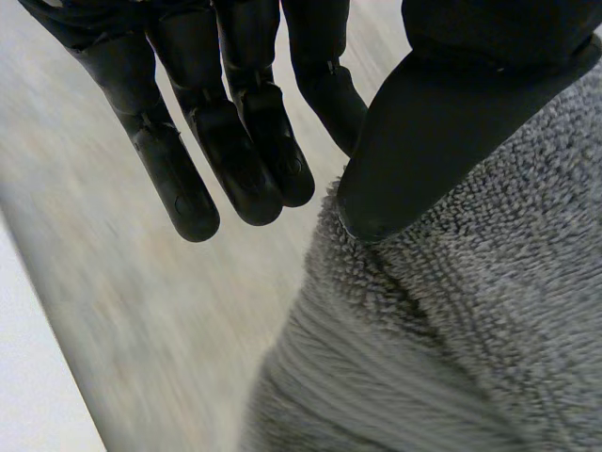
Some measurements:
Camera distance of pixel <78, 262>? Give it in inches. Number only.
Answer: 20.0
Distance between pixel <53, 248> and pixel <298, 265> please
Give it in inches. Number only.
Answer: 13.5
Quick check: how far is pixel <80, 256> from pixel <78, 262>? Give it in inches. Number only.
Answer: 0.3
